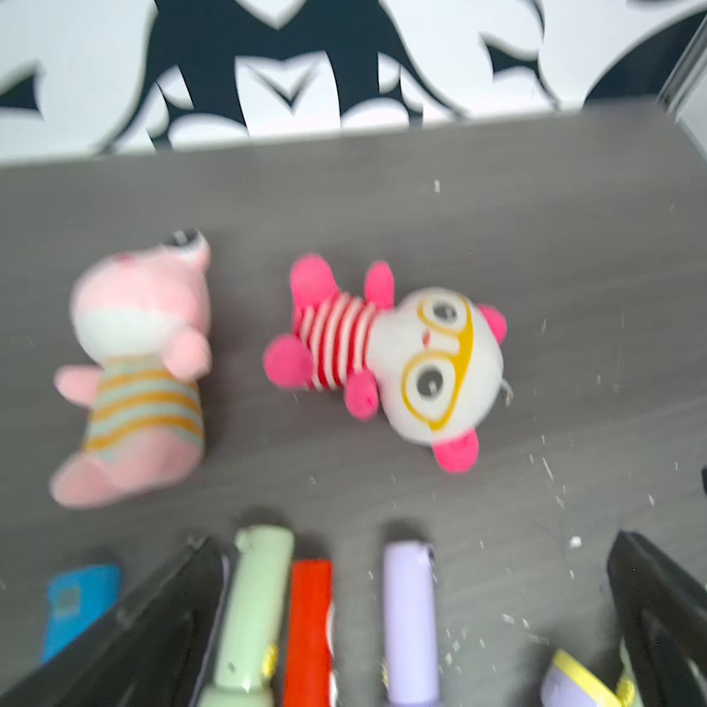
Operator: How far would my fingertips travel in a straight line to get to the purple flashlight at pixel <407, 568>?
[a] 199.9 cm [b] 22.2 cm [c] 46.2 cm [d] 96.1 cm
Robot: [b] 22.2 cm
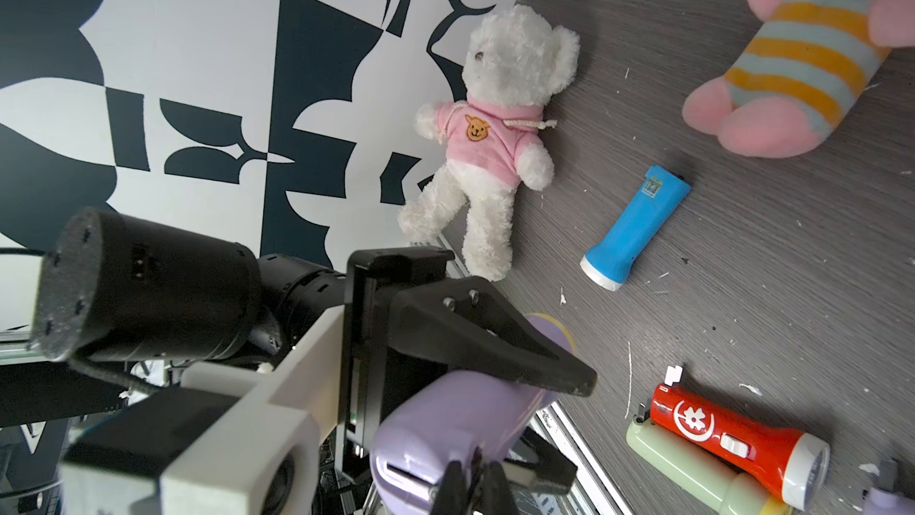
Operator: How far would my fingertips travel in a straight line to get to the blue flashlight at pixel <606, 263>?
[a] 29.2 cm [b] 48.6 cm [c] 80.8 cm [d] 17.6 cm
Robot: [a] 29.2 cm
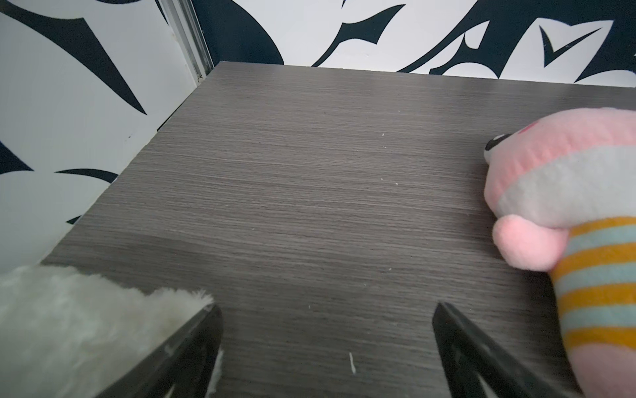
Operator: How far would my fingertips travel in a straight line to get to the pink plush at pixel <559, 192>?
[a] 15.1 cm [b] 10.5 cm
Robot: [a] 15.1 cm
